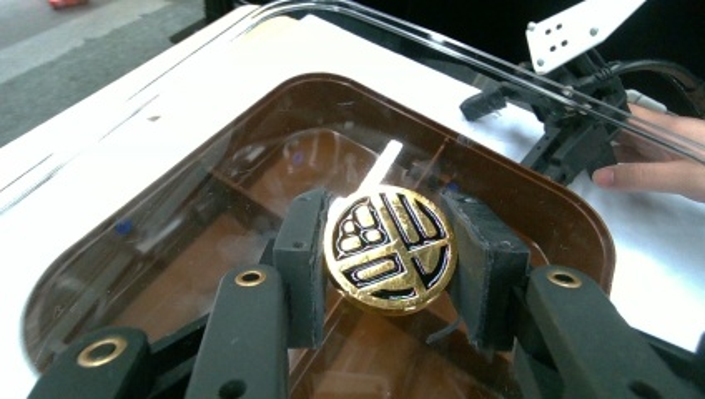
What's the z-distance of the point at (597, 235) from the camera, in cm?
Roughly 22.7 centimeters from the viewpoint.
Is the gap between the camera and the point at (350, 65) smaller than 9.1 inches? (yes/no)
no
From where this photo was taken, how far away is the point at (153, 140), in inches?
The camera is 11.7 inches from the point at (153, 140).
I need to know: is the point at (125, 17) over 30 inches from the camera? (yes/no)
yes
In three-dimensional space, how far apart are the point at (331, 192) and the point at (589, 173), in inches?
Straight line: 8.6 inches.
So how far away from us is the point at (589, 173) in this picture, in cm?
The camera is 30.6 centimeters from the point at (589, 173).
